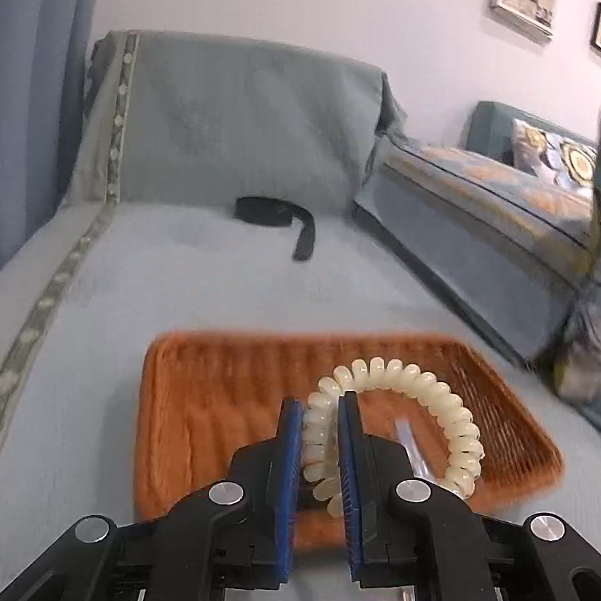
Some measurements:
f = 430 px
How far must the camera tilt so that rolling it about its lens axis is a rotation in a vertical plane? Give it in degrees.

About 24 deg

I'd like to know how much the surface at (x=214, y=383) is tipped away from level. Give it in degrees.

About 72 deg

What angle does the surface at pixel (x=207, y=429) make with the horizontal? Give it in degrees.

About 2 deg

